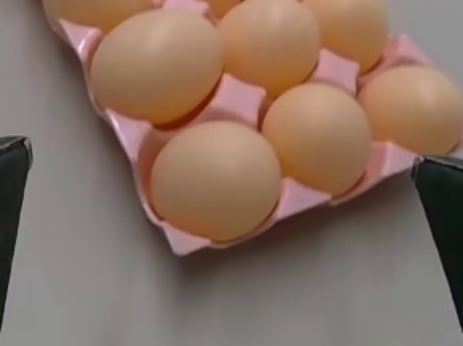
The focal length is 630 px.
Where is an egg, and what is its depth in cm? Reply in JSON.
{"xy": [216, 179], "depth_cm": 19.3}
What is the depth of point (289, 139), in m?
0.211
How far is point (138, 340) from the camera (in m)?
0.192
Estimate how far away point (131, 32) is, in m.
0.221
